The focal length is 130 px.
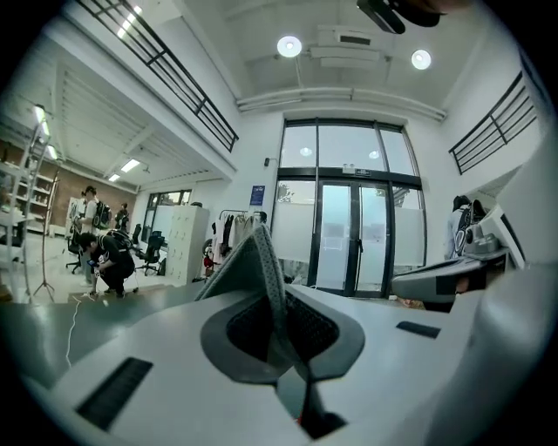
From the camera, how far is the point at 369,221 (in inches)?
94.69

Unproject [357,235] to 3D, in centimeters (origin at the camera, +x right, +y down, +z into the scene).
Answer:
(162.2, 28.4, 242.4)

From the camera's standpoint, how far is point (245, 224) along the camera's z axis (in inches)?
90.34

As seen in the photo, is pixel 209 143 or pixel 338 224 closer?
pixel 209 143

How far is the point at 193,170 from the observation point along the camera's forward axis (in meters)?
2.92

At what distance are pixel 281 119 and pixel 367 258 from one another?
3.88m

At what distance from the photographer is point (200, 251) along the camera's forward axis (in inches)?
105.26

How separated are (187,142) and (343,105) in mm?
3698

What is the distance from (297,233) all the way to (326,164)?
5.554ft

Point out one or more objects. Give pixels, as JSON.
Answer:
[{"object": "person", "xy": [109, 261]}]

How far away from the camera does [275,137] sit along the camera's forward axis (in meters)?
2.89

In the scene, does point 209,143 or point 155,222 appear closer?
point 209,143

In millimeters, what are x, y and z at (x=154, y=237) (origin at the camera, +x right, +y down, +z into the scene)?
(-2801, 362, 2376)

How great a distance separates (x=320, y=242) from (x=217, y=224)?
2079mm

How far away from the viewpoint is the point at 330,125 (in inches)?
115.34

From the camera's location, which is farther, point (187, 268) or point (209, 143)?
point (187, 268)

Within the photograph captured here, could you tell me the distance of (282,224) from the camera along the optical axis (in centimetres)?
283.0

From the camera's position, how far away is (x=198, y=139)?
1827 mm
